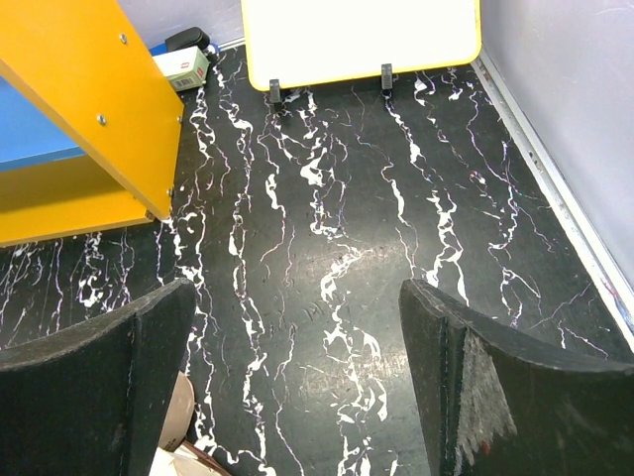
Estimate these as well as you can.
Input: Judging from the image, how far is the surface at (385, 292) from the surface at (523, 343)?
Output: 312 mm
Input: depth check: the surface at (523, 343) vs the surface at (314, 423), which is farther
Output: the surface at (314, 423)
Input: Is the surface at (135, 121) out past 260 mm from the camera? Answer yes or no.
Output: yes
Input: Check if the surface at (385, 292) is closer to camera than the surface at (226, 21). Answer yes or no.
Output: yes
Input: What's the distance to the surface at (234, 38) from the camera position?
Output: 630 mm
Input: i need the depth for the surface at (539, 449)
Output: 65 mm
